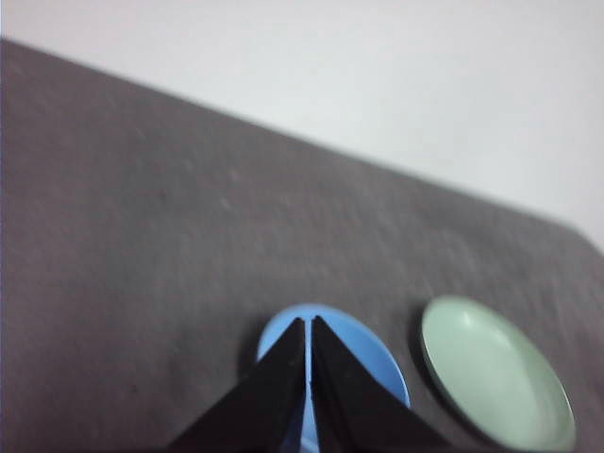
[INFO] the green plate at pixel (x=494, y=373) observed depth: 0.523 m
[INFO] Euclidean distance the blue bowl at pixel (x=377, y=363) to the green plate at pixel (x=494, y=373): 0.214 m
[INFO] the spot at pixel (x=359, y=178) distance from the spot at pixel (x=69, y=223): 0.489 m
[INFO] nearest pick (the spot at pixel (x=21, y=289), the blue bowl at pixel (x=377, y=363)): the spot at pixel (x=21, y=289)
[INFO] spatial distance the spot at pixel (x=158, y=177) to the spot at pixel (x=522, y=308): 0.578 m
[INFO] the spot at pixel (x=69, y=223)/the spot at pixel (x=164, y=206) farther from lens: the spot at pixel (x=164, y=206)
